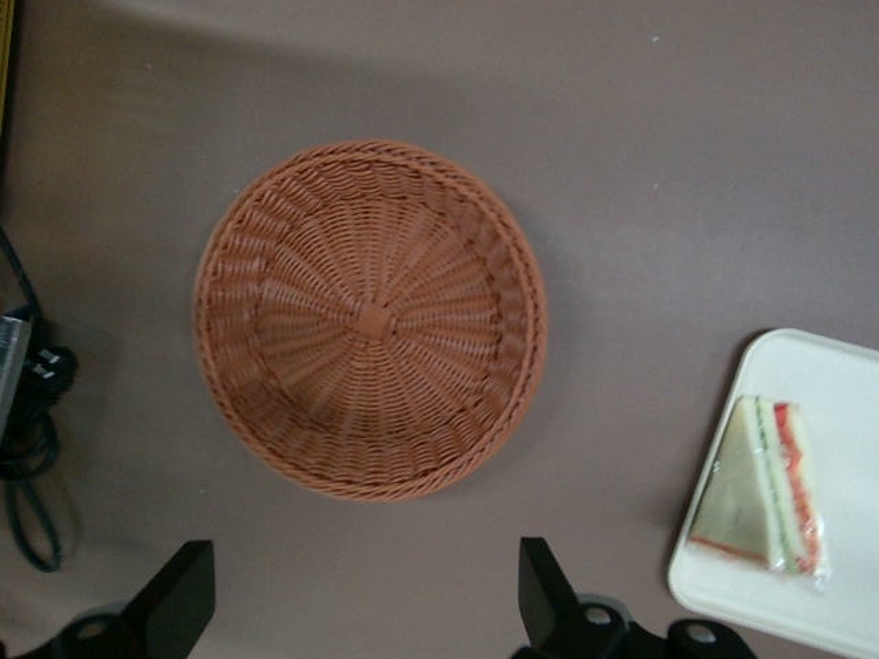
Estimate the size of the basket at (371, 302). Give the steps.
True span ≈ 29.1 cm
Edges: (370, 142), (370, 499)
Apparent span = 499 - 142 = 357 px
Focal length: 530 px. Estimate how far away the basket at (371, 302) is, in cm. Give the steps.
Depth = focal length × true span / apparent span = 530 × 29.1 / 357 = 43.2 cm
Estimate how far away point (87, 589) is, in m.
0.539
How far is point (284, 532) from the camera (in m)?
0.515
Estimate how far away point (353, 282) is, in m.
0.475
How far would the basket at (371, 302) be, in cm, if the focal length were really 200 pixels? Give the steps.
Depth = focal length × true span / apparent span = 200 × 29.1 / 357 = 16.3 cm
